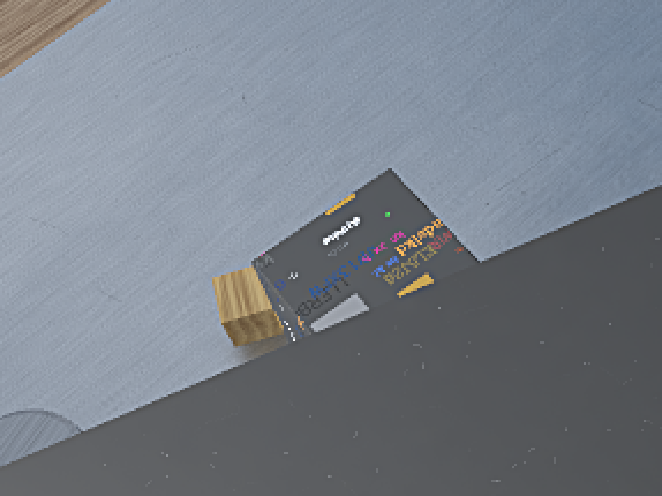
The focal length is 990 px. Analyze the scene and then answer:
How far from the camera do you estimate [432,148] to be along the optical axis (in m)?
0.665

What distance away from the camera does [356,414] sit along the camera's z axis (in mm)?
248

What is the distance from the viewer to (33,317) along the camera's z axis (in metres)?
0.647

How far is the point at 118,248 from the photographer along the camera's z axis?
665mm

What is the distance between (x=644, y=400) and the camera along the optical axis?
0.776ft

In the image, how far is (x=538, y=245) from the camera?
0.867 ft

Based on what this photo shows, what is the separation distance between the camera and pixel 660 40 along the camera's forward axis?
0.681 metres

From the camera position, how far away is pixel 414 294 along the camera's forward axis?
0.863ft
